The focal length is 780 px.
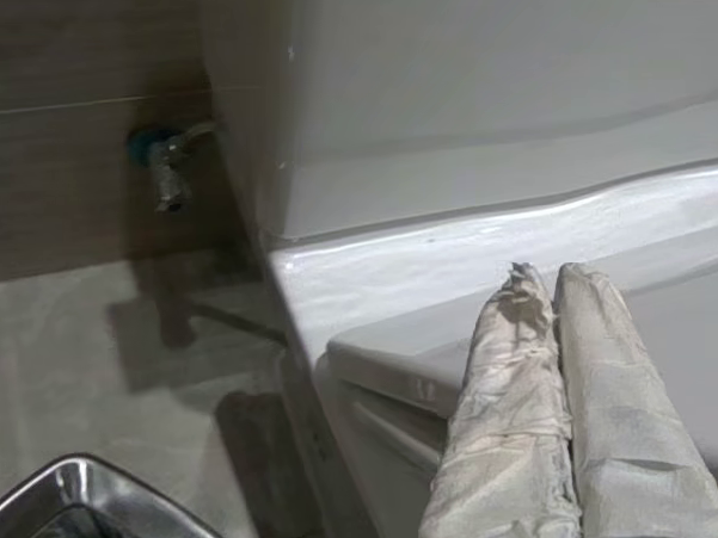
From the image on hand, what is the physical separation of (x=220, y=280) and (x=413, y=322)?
0.553m

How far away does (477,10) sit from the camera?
33.8 cm

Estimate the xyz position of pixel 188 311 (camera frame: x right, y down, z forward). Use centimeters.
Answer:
(-19.5, 5.3, 94.6)

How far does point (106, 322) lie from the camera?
93.0 centimetres

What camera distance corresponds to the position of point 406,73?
364mm

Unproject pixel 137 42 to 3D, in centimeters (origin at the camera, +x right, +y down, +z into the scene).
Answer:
(-17.5, -18.2, 67.9)

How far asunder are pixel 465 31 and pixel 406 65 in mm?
30

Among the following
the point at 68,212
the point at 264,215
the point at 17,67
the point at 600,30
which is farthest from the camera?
the point at 68,212

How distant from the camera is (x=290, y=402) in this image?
2.909 ft

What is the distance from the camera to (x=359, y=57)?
347mm

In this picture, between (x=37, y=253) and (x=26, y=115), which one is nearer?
(x=26, y=115)

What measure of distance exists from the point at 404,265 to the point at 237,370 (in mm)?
465

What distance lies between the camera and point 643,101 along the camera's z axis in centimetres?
44.9

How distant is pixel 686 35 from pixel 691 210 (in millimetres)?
191

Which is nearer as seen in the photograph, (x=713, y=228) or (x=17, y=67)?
(x=713, y=228)

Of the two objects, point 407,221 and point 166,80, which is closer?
point 407,221

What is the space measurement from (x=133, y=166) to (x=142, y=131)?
2.17 inches

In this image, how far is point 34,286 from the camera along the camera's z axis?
3.092ft

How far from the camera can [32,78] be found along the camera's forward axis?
686mm

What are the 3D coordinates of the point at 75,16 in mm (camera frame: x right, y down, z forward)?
(-210, -190, 643)

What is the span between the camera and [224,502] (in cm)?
84.2

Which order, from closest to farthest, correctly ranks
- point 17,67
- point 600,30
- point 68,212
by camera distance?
point 600,30 < point 17,67 < point 68,212
